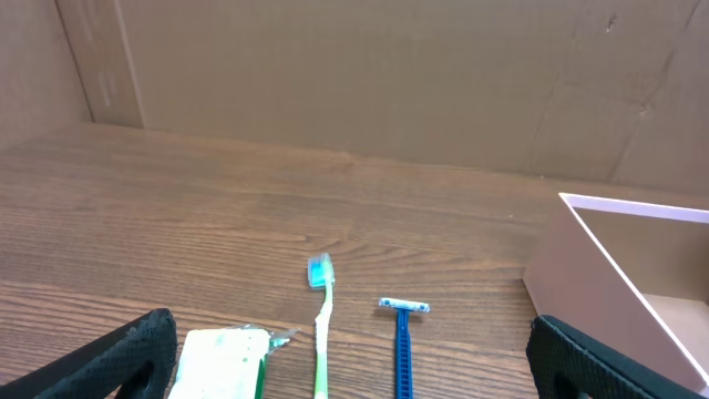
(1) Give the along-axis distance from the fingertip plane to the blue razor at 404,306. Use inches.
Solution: 6.6
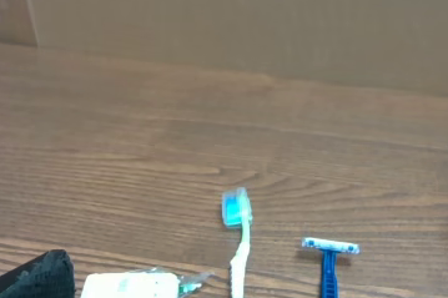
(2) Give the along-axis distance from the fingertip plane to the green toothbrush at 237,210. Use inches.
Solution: 8.1
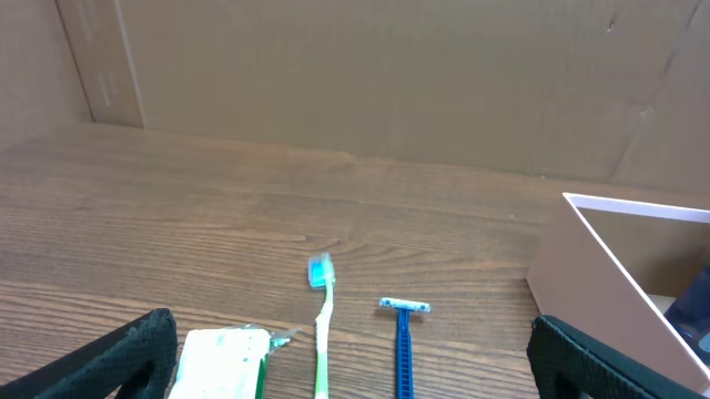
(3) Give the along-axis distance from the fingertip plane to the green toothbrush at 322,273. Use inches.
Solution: 8.1
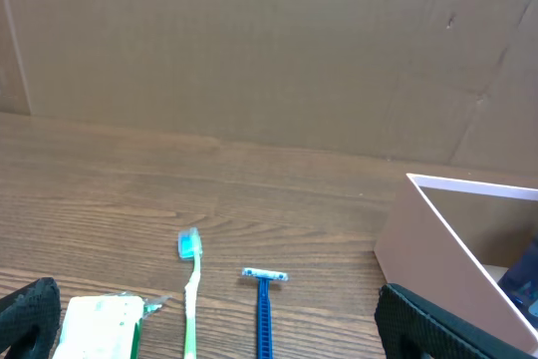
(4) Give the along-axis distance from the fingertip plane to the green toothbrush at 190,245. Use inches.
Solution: 8.0
